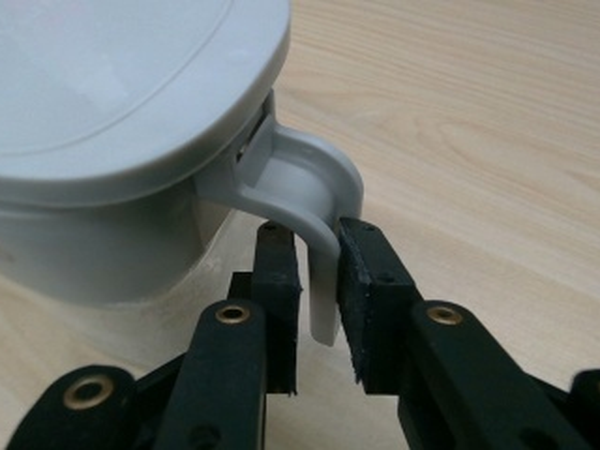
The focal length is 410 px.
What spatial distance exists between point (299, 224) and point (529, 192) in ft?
0.55

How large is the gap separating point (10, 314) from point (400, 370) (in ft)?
0.53

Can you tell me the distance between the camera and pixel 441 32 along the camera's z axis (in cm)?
29.0

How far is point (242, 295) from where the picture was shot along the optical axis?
0.281ft

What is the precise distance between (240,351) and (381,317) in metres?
0.03

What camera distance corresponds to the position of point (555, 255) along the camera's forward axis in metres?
0.19

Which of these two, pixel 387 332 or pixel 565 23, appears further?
pixel 565 23

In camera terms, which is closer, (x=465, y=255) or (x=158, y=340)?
(x=158, y=340)

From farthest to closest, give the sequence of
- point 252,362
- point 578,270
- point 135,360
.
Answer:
point 578,270, point 135,360, point 252,362

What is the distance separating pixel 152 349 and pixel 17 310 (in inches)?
2.41

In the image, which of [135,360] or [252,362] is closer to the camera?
[252,362]

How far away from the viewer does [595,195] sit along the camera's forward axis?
0.21m

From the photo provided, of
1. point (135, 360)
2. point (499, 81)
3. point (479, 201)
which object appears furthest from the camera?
point (499, 81)

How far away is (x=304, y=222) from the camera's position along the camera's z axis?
0.294ft

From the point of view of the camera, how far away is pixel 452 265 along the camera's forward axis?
0.18 m

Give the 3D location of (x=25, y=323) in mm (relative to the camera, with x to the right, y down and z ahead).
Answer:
(-111, 40, 158)

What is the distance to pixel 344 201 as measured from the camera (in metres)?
0.11

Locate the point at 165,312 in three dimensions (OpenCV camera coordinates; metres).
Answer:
(-0.055, 0.036, 0.164)

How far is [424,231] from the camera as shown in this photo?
19.3 centimetres

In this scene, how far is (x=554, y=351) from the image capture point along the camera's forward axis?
0.536 feet

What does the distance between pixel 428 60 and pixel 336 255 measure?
222 mm

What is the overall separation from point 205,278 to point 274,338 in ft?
0.33

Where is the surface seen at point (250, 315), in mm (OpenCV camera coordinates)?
(-9, 16, 71)
